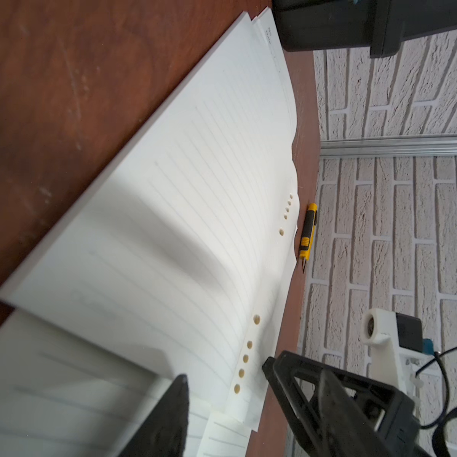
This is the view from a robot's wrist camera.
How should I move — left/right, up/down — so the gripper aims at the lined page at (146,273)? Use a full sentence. In its own frame, the gripper should go toward the lined page at (146,273) by 4.3 centimeters left and 3.1 centimeters up.
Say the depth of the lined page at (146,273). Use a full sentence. Measured from the camera, the lined page at (146,273) is 9.9 centimeters away.
